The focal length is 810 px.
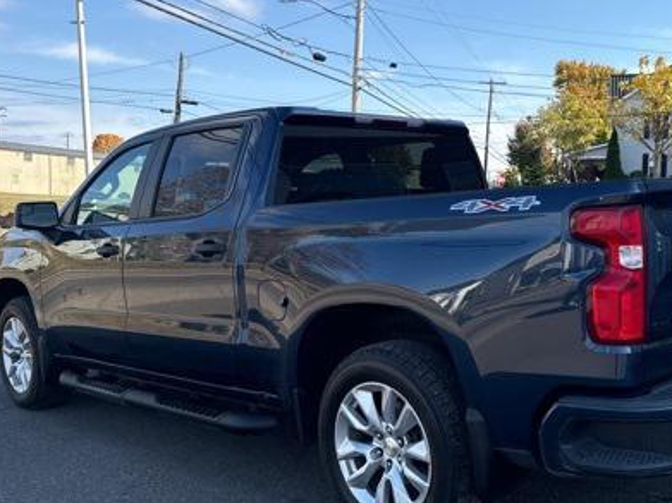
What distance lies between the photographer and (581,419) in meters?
2.72

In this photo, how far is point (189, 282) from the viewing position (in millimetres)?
4312

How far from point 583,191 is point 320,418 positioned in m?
1.60

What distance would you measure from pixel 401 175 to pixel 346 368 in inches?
62.1

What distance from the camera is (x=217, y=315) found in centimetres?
416

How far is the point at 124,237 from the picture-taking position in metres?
4.84

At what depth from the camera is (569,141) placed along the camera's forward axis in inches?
2065

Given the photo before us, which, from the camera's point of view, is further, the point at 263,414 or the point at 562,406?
the point at 263,414

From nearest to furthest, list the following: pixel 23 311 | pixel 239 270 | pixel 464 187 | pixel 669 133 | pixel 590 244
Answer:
pixel 590 244
pixel 239 270
pixel 464 187
pixel 23 311
pixel 669 133

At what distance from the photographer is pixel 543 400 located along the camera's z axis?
2863 mm

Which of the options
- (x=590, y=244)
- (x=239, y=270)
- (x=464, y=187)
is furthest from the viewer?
(x=464, y=187)

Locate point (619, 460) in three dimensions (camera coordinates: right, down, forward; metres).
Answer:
(0.97, 0.72, 2.70)

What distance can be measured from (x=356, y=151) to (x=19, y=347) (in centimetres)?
309

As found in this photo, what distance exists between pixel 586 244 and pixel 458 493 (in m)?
1.12

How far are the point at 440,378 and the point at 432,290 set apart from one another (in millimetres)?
366

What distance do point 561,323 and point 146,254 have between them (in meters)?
2.61

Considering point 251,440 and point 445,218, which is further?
point 251,440

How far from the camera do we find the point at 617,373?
267cm

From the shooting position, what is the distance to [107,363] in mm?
5121

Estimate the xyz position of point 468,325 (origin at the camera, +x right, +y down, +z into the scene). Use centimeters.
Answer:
(50, 28, 304)

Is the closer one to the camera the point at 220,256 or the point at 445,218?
the point at 445,218

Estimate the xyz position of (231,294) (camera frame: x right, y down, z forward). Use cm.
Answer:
(-51, 21, 407)

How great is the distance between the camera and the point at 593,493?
13.0 ft
